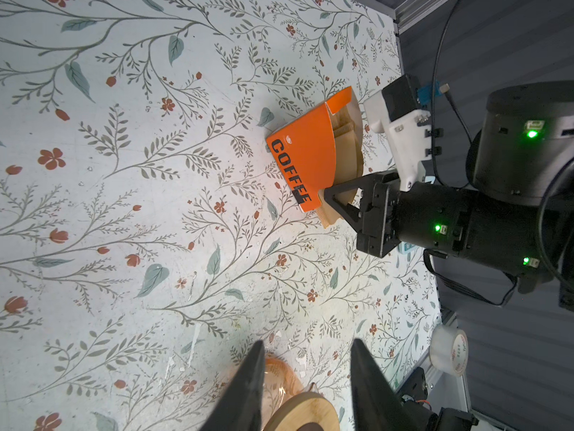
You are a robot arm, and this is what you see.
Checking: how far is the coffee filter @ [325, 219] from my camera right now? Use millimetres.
About 344 millimetres.
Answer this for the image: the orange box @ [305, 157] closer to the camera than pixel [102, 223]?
Nope.
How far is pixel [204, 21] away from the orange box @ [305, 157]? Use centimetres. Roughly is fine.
About 19 centimetres.
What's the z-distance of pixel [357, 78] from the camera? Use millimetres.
About 445 millimetres.
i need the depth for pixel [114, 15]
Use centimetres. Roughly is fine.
About 25 centimetres.
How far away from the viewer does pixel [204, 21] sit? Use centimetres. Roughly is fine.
About 29 centimetres.
